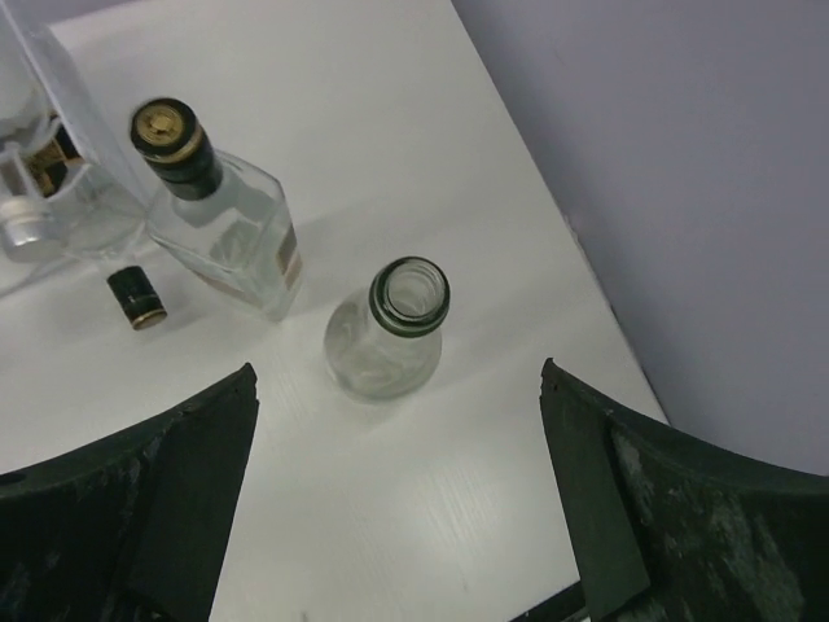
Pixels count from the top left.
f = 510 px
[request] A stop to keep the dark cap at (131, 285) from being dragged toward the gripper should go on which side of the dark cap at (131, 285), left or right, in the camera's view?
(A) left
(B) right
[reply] B
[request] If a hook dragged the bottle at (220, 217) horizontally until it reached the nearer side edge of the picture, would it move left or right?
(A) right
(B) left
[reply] B
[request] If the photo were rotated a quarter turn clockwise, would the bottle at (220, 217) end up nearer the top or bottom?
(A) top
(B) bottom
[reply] A
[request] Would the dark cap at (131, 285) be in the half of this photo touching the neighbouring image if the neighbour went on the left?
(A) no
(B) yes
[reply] B
